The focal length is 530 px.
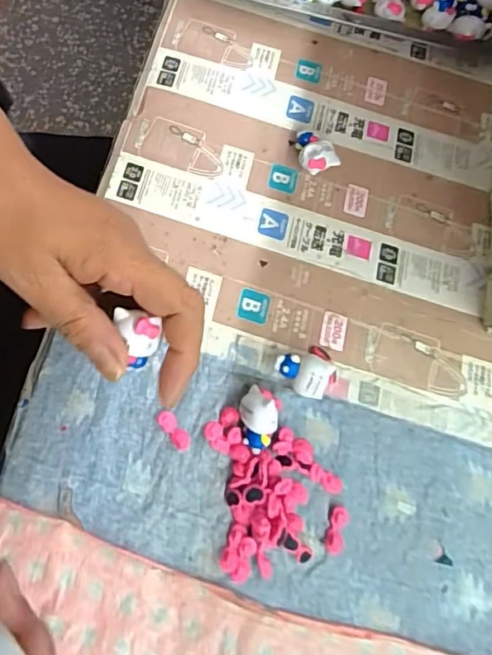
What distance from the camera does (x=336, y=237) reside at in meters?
0.39

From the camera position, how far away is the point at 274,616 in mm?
364

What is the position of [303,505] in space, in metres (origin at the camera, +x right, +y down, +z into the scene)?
(0.027, 0.091, 0.369)

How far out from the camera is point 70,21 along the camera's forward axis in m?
1.09

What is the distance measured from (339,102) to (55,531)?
0.35 metres

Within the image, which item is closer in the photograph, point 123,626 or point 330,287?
point 123,626

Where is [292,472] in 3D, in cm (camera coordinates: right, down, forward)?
(2.2, 7.4, 36.7)

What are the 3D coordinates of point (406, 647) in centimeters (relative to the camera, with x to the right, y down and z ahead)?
(8.0, 16.0, 38.3)

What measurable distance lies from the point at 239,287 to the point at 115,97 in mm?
926

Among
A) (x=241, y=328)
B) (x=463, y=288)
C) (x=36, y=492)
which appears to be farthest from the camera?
(x=463, y=288)

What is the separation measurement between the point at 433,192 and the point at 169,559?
11.96 inches

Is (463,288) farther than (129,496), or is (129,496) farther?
(463,288)

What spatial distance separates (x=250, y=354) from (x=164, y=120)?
17.6 centimetres

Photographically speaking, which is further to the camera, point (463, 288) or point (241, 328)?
point (463, 288)

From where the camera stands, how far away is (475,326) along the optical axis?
41.0cm

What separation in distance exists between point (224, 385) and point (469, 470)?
15.9cm

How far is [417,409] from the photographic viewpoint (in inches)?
15.61

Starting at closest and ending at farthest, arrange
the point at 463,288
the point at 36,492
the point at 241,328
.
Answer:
the point at 36,492 → the point at 241,328 → the point at 463,288

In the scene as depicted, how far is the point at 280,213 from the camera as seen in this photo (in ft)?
1.26

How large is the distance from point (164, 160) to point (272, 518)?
23.1 cm

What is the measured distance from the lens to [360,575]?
38.0 cm

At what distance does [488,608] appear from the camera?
0.40 metres

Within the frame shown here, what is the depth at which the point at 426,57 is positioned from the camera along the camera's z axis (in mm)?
423
